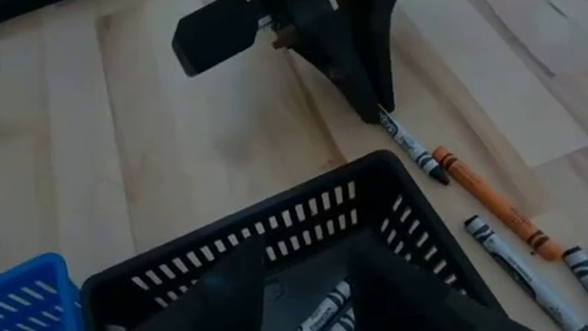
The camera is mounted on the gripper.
Centering the tool tip on the black basket at column 278, row 249 calls for a sideways translation of 0.006m left.
The estimated depth of the black basket at column 278, row 249 from the camera is 0.212m.
